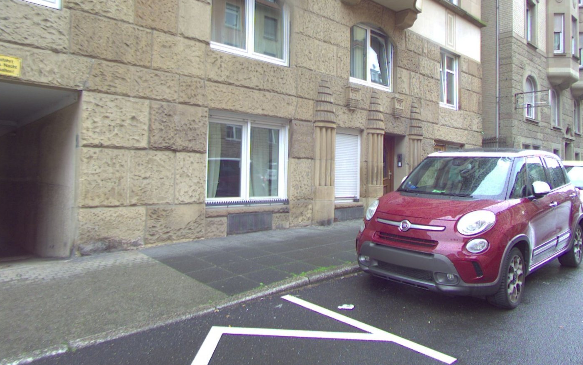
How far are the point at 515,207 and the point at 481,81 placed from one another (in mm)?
14978

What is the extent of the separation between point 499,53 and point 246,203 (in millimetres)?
14360

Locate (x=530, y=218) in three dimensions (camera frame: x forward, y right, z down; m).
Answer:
(4.62, 2.59, 0.37)

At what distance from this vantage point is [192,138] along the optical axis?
22.6 ft

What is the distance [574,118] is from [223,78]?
22.1 metres

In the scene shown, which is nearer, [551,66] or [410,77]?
[410,77]

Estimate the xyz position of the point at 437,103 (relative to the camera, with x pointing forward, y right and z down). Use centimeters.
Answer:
(1256, 444, -232)

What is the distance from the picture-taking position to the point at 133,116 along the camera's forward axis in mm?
6204

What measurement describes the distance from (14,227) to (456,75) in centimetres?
1343

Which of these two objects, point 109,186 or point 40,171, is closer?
point 109,186

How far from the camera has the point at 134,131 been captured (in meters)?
6.19

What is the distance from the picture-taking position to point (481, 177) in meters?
7.02

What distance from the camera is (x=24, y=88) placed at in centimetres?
580

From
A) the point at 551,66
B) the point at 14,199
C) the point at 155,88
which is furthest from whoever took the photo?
the point at 551,66

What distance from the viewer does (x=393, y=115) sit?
35.9 feet

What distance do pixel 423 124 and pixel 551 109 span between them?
1194 centimetres

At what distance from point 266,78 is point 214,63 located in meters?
1.18

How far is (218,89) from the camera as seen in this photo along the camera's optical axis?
23.6 ft

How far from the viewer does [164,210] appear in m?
6.60

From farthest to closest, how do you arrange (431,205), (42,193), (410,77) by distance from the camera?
(410,77) > (42,193) > (431,205)

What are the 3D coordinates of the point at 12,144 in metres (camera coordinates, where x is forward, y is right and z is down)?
(9.96, -6.96, -0.91)

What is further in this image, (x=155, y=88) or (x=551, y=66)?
(x=551, y=66)

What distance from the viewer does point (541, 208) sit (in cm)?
499
